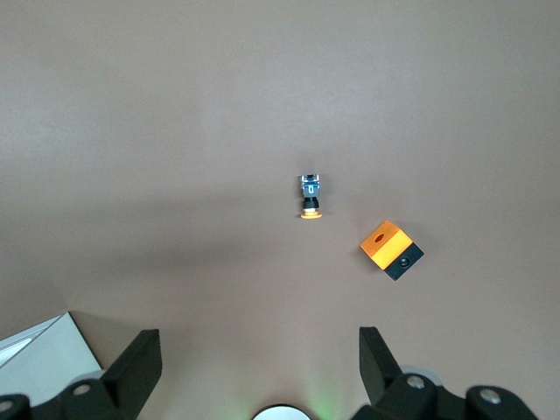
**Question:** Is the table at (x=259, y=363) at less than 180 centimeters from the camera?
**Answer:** yes

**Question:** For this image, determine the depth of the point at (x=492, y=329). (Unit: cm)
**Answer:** 70.8 centimeters

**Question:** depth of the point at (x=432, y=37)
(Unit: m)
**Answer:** 0.579 meters

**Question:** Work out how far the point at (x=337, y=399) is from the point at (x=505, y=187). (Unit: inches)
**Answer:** 21.9 inches

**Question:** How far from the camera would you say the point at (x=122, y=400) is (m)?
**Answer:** 0.116 meters

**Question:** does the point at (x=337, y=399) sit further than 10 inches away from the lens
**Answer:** yes

